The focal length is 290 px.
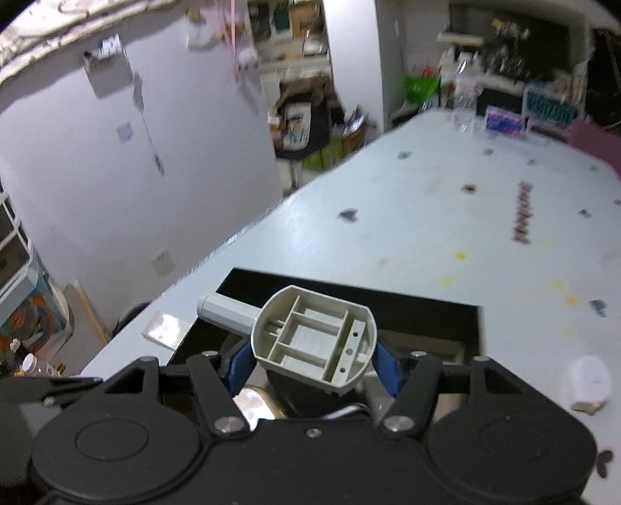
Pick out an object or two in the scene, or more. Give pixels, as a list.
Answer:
- white round disc (590,379)
- box (351,296)

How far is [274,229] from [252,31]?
132.54 inches

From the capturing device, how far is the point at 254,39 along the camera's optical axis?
2452 millimetres

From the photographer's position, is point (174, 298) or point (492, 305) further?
point (174, 298)

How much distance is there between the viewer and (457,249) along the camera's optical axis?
322 millimetres

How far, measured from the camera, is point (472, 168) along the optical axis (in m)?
0.481

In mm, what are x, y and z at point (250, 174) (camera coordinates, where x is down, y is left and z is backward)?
(-440, 306, -1262)

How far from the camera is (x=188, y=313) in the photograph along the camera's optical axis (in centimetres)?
29.3

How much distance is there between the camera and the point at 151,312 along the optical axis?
0.297 m

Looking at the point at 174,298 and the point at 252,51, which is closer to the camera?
the point at 174,298

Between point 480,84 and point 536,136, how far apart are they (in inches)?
43.24

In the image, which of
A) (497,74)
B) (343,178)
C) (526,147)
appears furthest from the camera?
(497,74)

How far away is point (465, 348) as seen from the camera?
0.616ft

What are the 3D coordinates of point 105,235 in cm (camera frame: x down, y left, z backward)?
(-12.0, 75.0, -81.9)

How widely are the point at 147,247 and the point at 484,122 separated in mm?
1283

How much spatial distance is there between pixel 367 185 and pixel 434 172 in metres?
0.140

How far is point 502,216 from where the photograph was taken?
36.3cm

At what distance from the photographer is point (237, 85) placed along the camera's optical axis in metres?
1.003
